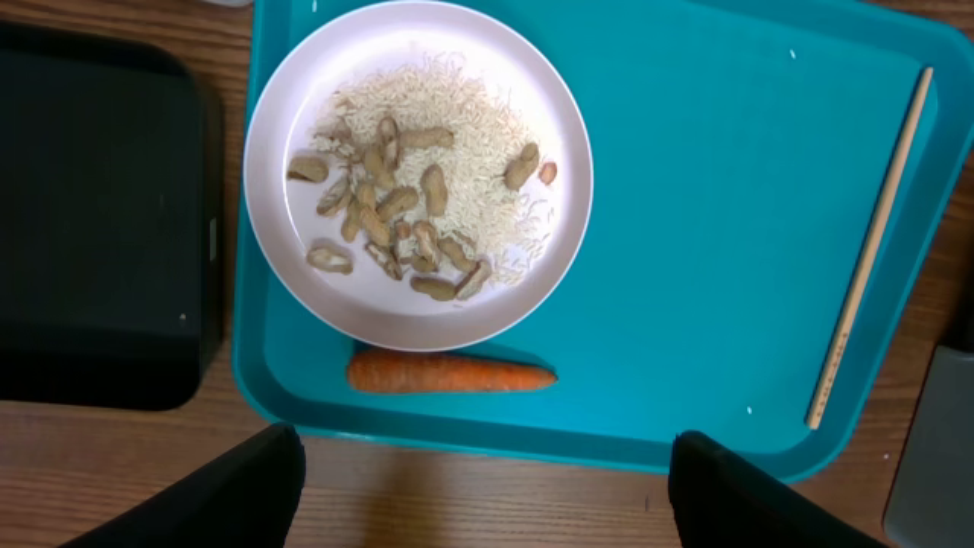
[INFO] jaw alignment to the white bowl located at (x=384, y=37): Left by 54 millimeters; up by 71 millimeters.
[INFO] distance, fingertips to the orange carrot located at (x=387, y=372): 201 millimeters.
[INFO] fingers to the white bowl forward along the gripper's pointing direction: 212 millimeters.
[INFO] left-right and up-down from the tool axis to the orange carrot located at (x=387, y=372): Left by 58 millimeters; down by 104 millimeters.
